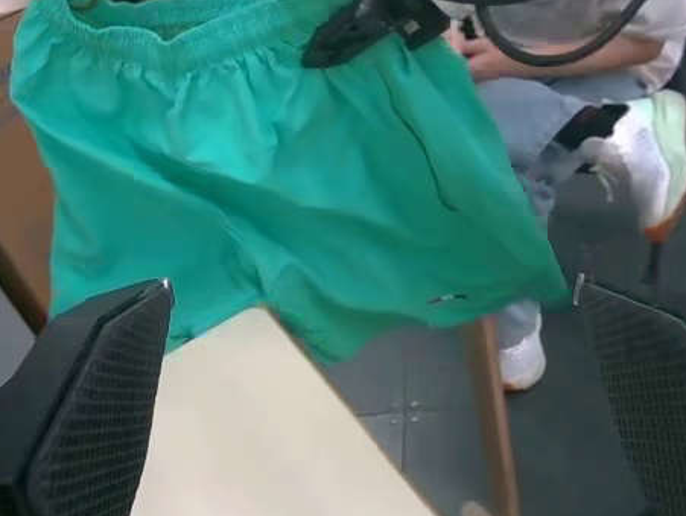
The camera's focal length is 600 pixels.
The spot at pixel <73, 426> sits 6.6 cm from the camera.
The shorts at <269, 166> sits 41.4 cm from the camera.
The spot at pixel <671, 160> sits 93.8 cm from the camera.
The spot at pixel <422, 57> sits 39.0 cm from the camera.
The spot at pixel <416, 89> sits 38.9 cm from the camera.
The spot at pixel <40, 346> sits 7.3 cm from the camera.
